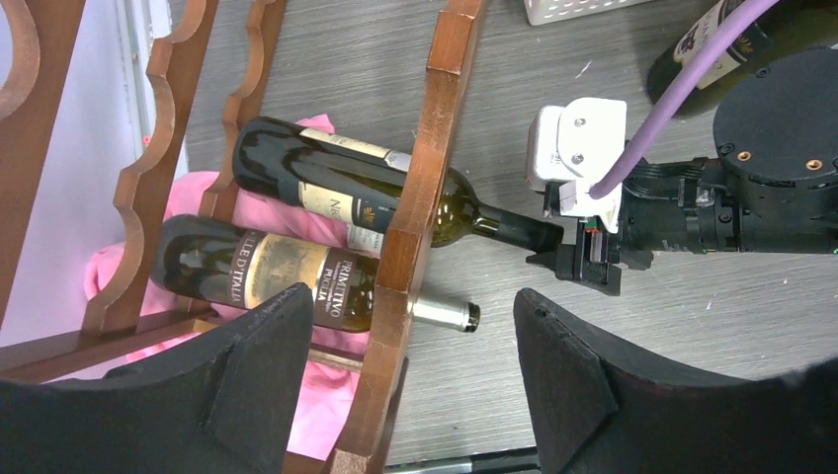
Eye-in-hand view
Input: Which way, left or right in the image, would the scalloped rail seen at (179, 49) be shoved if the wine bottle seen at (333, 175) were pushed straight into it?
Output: left
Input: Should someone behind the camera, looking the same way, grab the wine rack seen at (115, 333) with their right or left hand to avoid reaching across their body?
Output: left
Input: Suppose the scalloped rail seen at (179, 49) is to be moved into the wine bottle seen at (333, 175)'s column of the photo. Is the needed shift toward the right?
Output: yes
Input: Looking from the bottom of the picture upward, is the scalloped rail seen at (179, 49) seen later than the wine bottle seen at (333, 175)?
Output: yes
